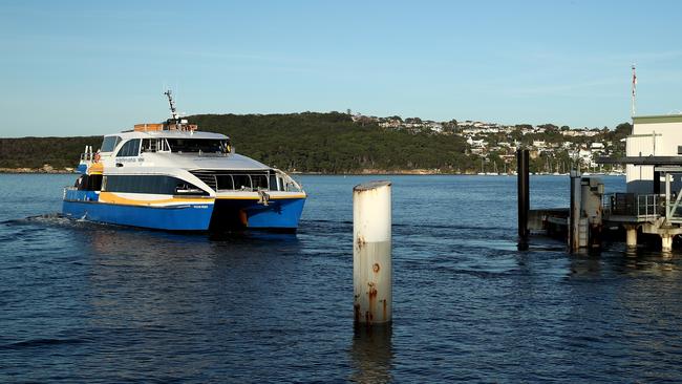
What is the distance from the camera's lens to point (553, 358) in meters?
18.0

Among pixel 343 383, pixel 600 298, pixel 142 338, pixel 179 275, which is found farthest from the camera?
pixel 179 275

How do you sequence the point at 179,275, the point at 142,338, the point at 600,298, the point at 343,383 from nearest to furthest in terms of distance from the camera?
the point at 343,383 < the point at 142,338 < the point at 600,298 < the point at 179,275

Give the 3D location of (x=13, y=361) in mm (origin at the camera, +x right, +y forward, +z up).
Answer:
(-6663, 17578, -3443)

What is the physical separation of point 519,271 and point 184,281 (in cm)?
1191

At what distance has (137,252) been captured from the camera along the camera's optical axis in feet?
119

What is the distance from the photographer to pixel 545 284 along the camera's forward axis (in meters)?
27.7

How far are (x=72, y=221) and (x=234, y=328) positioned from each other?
34115 millimetres

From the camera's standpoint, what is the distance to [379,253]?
671 inches

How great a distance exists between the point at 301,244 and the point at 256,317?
17.3m

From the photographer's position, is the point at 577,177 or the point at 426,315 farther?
the point at 577,177

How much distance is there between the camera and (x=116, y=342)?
19359 mm

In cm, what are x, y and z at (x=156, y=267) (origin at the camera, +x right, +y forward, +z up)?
(-675, 3170, -275)

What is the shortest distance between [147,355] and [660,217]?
2348cm

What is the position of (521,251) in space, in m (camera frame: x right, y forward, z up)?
(7.92, 37.84, -2.59)

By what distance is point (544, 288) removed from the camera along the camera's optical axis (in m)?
27.0

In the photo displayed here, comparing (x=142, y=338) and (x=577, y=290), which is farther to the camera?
(x=577, y=290)

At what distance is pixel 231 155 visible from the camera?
148 ft

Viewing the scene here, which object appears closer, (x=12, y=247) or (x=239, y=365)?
(x=239, y=365)

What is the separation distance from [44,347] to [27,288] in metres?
8.62

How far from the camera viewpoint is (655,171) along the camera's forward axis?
38.1 metres

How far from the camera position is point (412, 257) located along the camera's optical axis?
1387 inches

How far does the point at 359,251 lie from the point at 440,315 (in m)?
6.05
